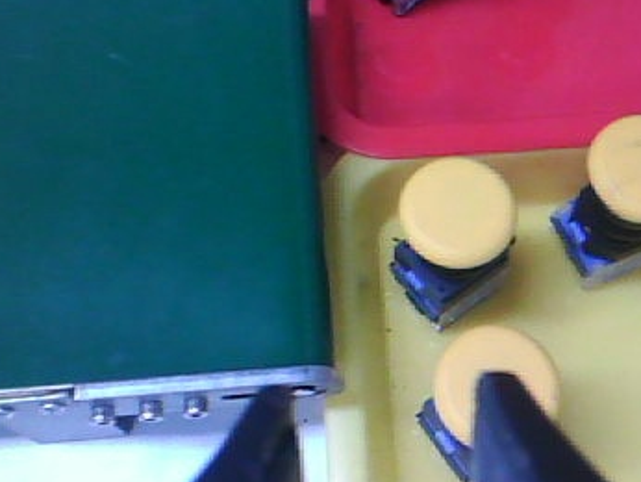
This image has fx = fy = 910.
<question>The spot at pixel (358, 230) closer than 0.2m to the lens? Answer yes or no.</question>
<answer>No</answer>
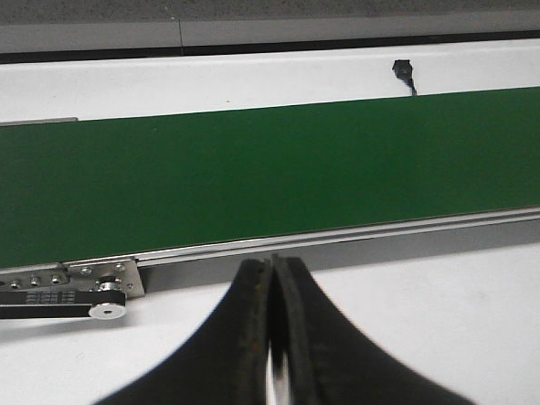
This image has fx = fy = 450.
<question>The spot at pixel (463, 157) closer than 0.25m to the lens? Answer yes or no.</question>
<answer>No</answer>
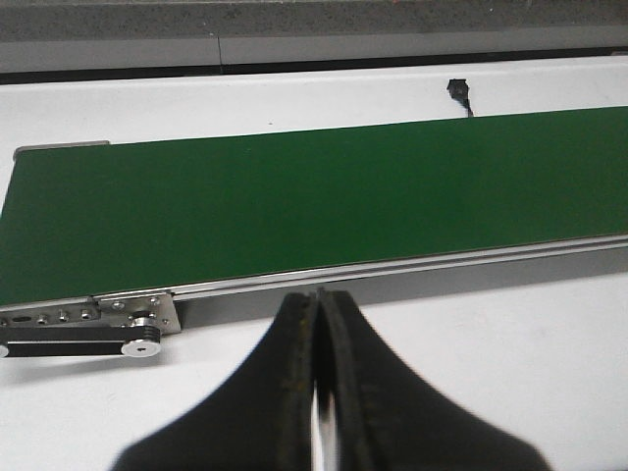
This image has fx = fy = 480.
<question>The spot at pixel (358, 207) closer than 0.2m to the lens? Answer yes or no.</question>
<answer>No</answer>
